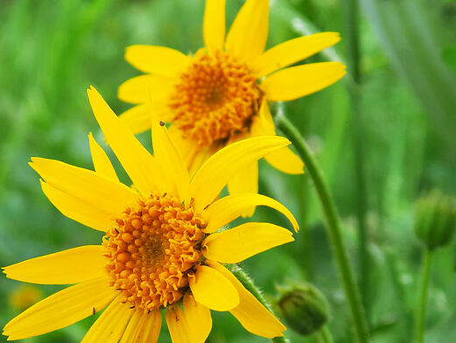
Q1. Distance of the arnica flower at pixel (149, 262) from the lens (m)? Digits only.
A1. 0.200

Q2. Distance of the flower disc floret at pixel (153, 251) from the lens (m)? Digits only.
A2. 0.201

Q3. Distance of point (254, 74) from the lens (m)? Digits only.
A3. 0.221

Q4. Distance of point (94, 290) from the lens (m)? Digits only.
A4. 0.204

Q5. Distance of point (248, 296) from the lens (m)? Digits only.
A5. 0.184

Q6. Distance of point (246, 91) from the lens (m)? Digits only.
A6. 0.218

